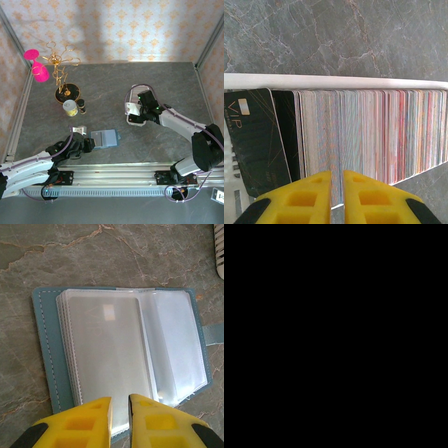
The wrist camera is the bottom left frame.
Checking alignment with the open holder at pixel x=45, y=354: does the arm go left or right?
left
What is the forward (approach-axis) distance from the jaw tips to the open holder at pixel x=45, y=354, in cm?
approximately 2 cm
